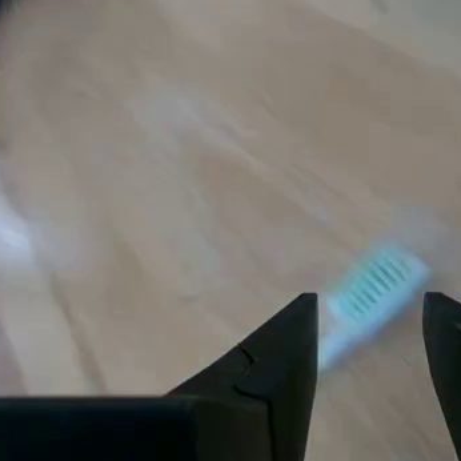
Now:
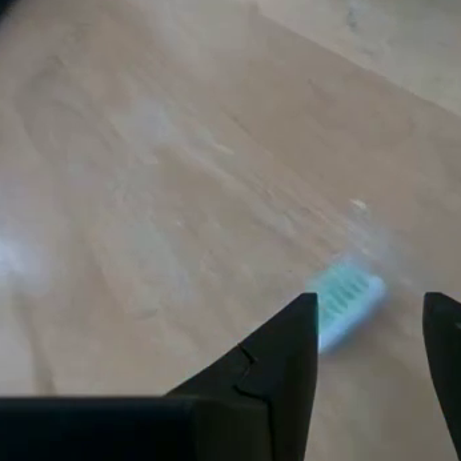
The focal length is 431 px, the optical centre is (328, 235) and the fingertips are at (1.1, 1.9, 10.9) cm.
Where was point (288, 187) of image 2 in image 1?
[320, 171]
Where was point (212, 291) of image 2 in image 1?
[249, 276]
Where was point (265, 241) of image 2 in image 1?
[301, 226]
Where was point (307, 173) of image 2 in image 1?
[339, 157]
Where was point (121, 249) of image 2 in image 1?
[154, 238]
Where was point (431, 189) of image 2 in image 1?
out of view
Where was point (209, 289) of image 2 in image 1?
[246, 275]
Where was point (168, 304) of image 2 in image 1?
[206, 290]
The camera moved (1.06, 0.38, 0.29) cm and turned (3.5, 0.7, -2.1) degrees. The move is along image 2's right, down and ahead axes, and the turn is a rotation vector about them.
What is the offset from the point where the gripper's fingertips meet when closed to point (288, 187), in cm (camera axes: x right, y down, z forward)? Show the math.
In image 1: (320, 171)
Lens distortion: small
With the camera's turn undone = (320, 171) rotated by (-3.5, -0.7, 2.1) degrees = (317, 197)
Shift in x = 317 - 288 = 29 px
Pixels from centre = 317 - 328 = -11 px
Depth = (focal length * move right - pixels from centre * move ahead) / shift = (431 * 1.06 - (-11) * 0.29) / 29 = (456.86 - (-3.19)) / 29 = 460.05 / 29 = 15.9 cm
Right of the camera = (x - centre x) * depth / focal length = (288 - 328) * 15.9 / 431 = -1.5 cm
Down from the camera = (y - centre y) * depth / focal length = (187 - 235) * 15.9 / 431 = -1.8 cm
Offset = (right, down, depth) - fingertips = (-1.5, -1.8, 15.9) - (1.1, 1.9, 10.9) = (-2.6, -3.7, 5.0) cm
Is that point where the fingertips would close? no
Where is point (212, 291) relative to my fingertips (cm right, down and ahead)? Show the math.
In image 1: (249, 276)
Lens distortion: small
With the camera's turn undone = (249, 276) rotated by (-3.5, -0.7, 2.1) degrees = (241, 300)
Shift in x = 241 - 212 = 29 px
Pixels from centre = 241 - 328 = -87 px
Depth = (focal length * move right - pixels from centre * move ahead) / shift = (431 * 1.06 - (-87) * 0.29) / 29 = (456.86 - (-25.23)) / 29 = 482.09 / 29 = 16.6 cm
Right of the camera = (x - centre x) * depth / focal length = (212 - 328) * 16.6 / 431 = -4.5 cm
Down from the camera = (y - centre y) * depth / focal length = (291 - 235) * 16.6 / 431 = 2.2 cm
Offset = (right, down, depth) - fingertips = (-4.5, 2.2, 16.6) - (1.1, 1.9, 10.9) = (-5.6, 0.3, 5.7) cm
Is that point where the fingertips would close? no
